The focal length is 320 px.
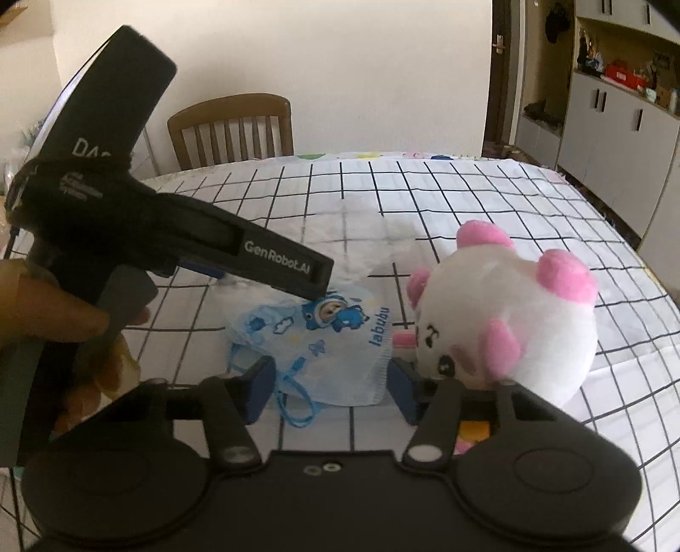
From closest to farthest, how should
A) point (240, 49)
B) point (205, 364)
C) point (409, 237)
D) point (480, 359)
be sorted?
point (480, 359)
point (205, 364)
point (409, 237)
point (240, 49)

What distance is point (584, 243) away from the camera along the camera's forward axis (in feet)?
0.876

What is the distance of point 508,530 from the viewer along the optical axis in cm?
3.3

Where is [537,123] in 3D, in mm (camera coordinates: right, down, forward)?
(1732, -1410, 2002)

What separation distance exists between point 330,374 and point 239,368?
0.062 meters

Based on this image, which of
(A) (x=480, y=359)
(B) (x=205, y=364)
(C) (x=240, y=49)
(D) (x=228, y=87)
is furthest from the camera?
(D) (x=228, y=87)

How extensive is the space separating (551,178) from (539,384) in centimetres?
42.7

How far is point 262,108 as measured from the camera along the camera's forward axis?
83.4 cm

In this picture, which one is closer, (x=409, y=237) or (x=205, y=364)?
(x=205, y=364)

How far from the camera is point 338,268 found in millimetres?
257

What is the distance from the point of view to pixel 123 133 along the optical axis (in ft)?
0.313

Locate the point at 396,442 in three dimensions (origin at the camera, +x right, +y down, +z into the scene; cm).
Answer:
(3.3, 8.2, 15.3)

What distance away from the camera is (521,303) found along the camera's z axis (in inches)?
4.30

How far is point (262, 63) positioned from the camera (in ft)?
2.747

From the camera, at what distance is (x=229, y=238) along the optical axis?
0.119 metres

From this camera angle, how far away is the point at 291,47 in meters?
0.809

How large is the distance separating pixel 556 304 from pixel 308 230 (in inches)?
9.25

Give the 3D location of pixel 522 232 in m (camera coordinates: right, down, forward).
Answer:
(0.195, -0.060, 0.283)

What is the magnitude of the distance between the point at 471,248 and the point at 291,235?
0.601ft

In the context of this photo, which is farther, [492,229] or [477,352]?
[492,229]

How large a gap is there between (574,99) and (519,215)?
7.581 ft

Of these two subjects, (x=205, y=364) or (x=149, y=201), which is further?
(x=205, y=364)

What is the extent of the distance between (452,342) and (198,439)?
144 mm
